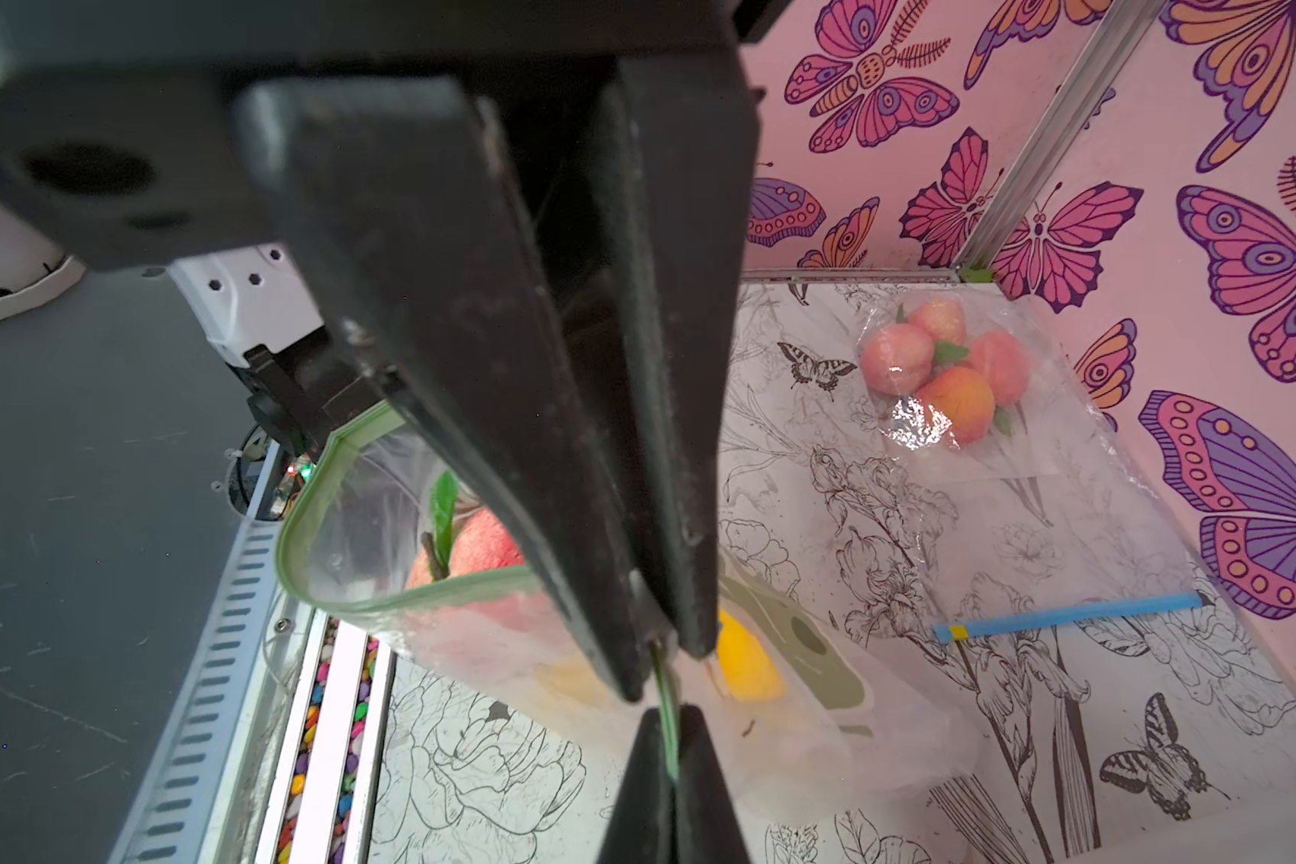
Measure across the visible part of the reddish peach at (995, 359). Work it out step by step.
Actual size: about 6.8 cm
Edges: (977, 339), (1024, 391)
Size in pixels = sqrt((1024 - 977)^2 + (391 - 339)^2) = 70 px
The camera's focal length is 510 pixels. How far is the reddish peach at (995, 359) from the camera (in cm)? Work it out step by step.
Depth = focal length * actual size / size in pixels = 510 * 6.8 / 70 = 49.5 cm
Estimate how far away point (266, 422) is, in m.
0.329
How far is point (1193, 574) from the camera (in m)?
0.476
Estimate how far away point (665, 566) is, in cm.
7.8
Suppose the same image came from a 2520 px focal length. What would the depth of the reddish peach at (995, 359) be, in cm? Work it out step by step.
Depth = focal length * actual size / size in pixels = 2520 * 6.8 / 70 = 244.8 cm
